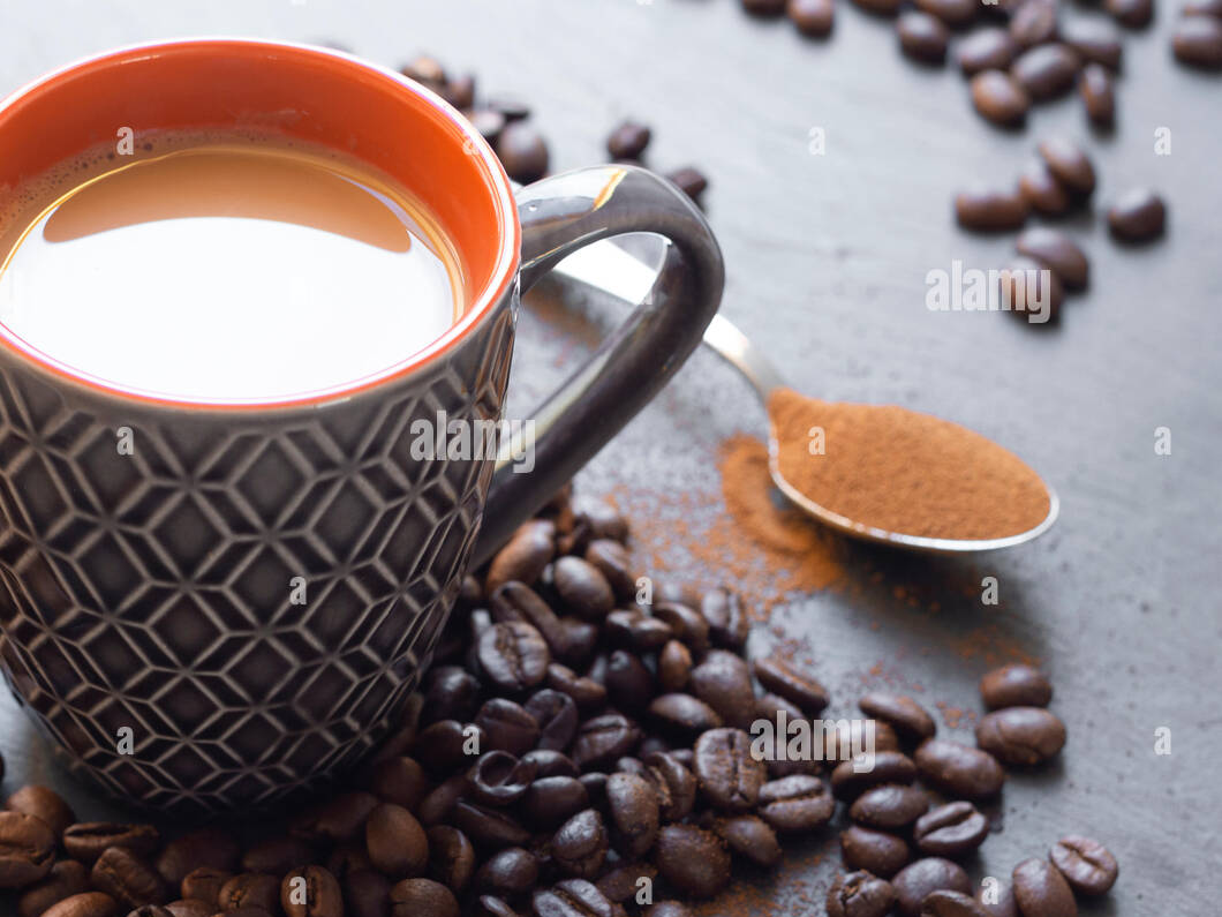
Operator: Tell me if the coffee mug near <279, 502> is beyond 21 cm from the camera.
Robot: Yep.
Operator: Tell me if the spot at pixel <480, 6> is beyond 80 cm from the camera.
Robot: Nope.
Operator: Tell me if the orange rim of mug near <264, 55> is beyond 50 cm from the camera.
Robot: Nope.
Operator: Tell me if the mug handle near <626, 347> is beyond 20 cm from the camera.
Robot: Yep.
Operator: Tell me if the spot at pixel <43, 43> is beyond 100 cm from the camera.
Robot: Nope.
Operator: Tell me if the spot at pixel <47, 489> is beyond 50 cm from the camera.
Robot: Nope.
